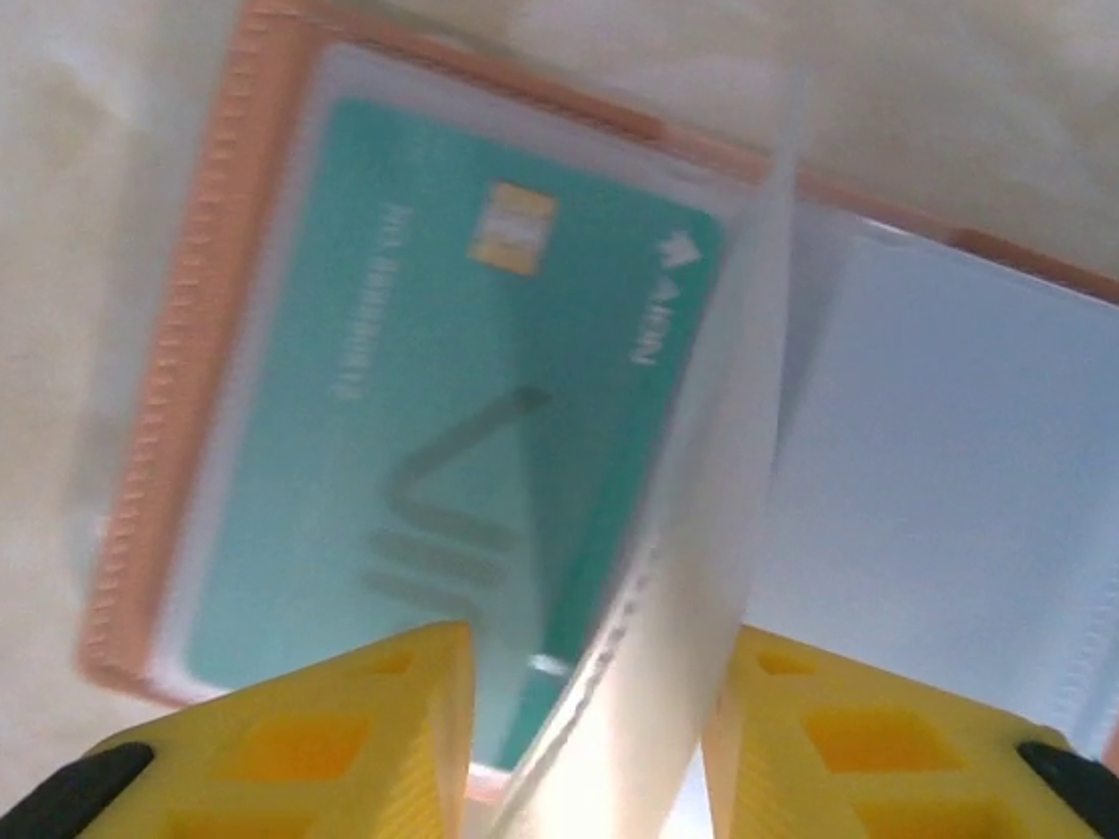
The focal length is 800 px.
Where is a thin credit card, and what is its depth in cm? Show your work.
Position in the image: (487, 314)
Endpoints: (257, 383), (640, 492)
Span in the image = √((640 - 257)² + (492 - 383)²) = 398 px
Actual span ≈ 5.4 cm
Depth = focal length · actual span / span in the image = 800 · 5.4 / 398 = 10.9 cm
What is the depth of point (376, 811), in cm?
5.6
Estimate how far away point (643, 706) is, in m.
0.09
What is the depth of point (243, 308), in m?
0.11
